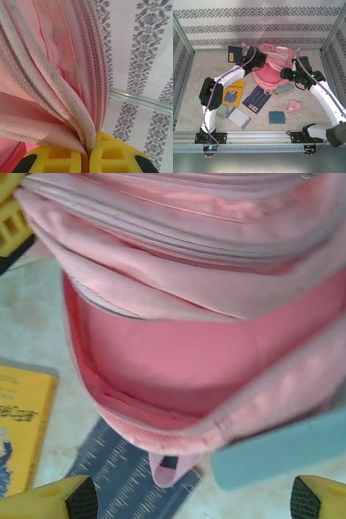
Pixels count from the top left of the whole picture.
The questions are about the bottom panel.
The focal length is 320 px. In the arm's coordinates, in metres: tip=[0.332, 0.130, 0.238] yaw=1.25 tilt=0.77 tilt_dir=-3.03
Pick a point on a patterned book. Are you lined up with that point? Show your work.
Patterned book: pixel (127, 501)
Where the gripper would land if it went straight down: (283, 459)
Gap right in the picture ≈ -0.164 m
Gap up in the picture ≈ -0.044 m
Picture right, in the arm's axes = (cos(yaw), sin(yaw)) = (cos(1.25), sin(1.25)) = (0.315, 0.949)
Picture up, in the arm's axes = (-sin(yaw), cos(yaw)) = (-0.949, 0.315)
Move = gap right × picture right + gap up × picture up = -0.164 × (0.315, 0.949) + (-0.044) × (-0.949, 0.315) = (-0.010, -0.169) m
New position = tip + move = (0.332, 0.130) + (-0.010, -0.169) = (0.322, -0.039) m
Length of the move = √((-0.010)² + (-0.169)²) = 0.169 m
Lined up (within 0.02 m)? 0.169 ≥ 0.02, so no
